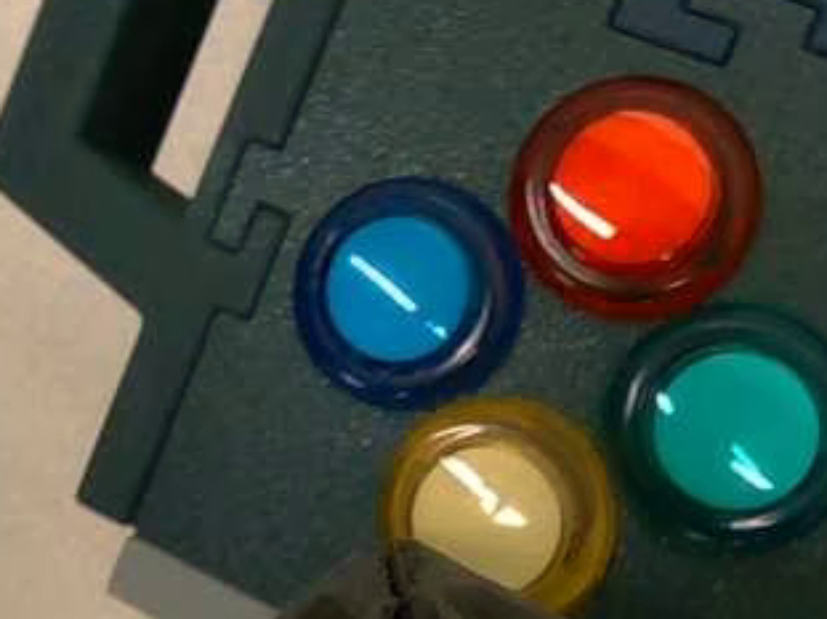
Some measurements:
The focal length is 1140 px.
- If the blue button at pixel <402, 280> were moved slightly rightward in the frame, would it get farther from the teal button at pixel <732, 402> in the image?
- No
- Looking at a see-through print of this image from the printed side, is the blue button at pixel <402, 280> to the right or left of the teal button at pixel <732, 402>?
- Left
